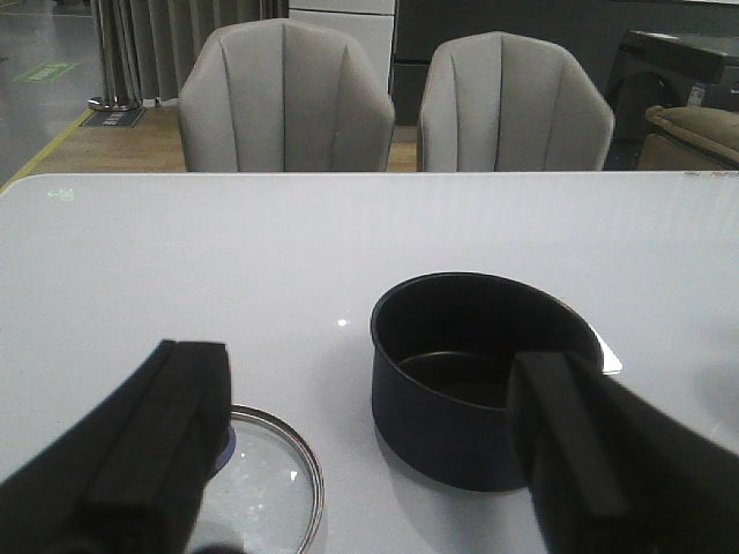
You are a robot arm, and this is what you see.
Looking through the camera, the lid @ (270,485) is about 397 millimetres away.
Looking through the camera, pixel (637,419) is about 84 millimetres away.
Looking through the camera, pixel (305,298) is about 600 millimetres away.
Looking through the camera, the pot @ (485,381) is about 502 millimetres away.
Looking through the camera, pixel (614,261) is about 722 millimetres away.
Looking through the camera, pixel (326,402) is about 468 millimetres away.
